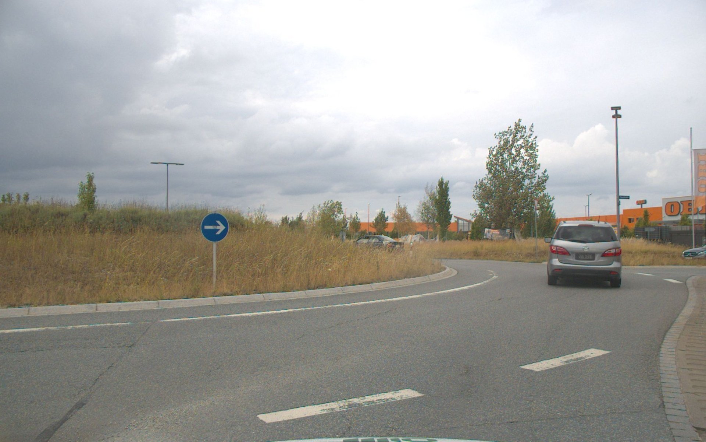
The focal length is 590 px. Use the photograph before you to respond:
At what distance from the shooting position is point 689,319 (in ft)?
30.4

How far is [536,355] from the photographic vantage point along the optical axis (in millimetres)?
6719

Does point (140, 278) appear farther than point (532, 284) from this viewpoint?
No

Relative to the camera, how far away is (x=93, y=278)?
12.8m

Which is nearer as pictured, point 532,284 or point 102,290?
point 102,290

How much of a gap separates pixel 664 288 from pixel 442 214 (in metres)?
45.3

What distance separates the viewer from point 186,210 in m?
19.4

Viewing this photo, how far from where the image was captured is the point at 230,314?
975cm

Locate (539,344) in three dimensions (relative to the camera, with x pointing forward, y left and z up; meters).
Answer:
(7.31, -2.22, -1.49)

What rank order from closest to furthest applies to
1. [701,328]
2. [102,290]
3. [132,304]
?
1. [701,328]
2. [132,304]
3. [102,290]

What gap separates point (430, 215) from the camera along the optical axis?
2663 inches

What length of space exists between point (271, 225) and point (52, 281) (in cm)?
876

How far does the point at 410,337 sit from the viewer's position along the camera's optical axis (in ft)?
25.3

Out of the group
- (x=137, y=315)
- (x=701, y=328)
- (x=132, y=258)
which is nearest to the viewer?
(x=701, y=328)

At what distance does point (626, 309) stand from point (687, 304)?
1.64m

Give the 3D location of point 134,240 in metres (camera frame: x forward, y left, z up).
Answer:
(15.99, 6.05, -0.58)

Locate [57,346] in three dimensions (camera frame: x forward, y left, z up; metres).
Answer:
(7.13, 3.62, -1.48)

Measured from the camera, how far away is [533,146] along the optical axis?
51.3 m

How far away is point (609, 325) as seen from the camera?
8654mm

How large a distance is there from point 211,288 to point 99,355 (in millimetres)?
5248

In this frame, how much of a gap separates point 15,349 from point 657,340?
790 cm

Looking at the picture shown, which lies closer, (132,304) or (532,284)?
(132,304)

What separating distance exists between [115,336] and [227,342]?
1577 mm
